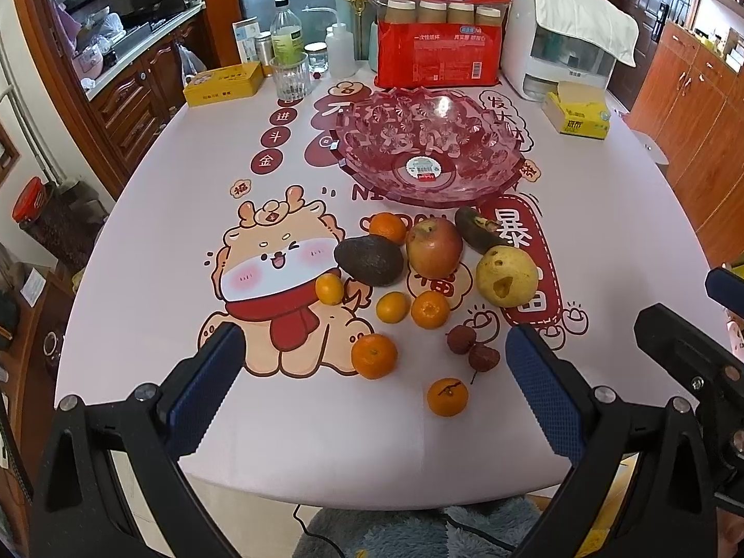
- Need to know how long the dark avocado at <372, 260> is before moving on.
Options: 36.1 centimeters | 16.6 centimeters | 7.7 centimeters | 78.3 centimeters
- 7.7 centimeters
- what depth is the red package at <418, 55> at
Options: 16.4 centimeters | 56.5 centimeters | 30.4 centimeters | 8.8 centimeters
- 56.5 centimeters
- Ignore everything else; how wide is the dark avocado at <372, 260>?
Options: 2.8 centimeters | 1.5 centimeters | 0.8 centimeters | 5.4 centimeters
- 5.4 centimeters
